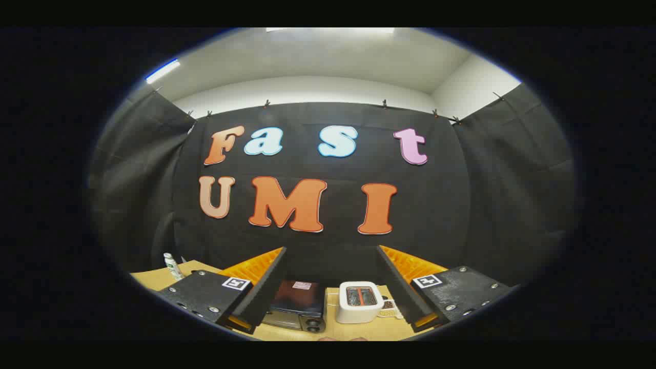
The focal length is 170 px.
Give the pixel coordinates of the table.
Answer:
(154, 280)

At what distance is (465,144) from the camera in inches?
30.89

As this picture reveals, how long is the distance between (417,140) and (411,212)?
0.465 m

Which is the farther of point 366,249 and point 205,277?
point 366,249

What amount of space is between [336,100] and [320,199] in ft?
4.173

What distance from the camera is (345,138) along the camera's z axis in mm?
815

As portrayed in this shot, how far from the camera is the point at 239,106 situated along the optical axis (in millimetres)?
1350

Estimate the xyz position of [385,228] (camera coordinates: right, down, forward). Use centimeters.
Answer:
(25.0, 19.9, 74.4)

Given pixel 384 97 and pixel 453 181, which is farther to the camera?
pixel 384 97

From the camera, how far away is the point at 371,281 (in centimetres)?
69.8

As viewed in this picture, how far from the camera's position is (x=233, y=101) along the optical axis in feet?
4.444

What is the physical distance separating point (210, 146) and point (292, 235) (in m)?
0.832

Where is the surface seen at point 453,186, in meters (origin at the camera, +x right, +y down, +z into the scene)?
(0.684, -0.033, 0.773)

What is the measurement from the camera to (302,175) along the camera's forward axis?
2.586 feet

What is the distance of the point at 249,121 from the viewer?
2.793 ft

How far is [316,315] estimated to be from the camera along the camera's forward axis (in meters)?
0.292

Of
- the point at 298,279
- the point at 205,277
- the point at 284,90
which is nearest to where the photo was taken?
the point at 205,277

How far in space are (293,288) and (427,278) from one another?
51.0cm
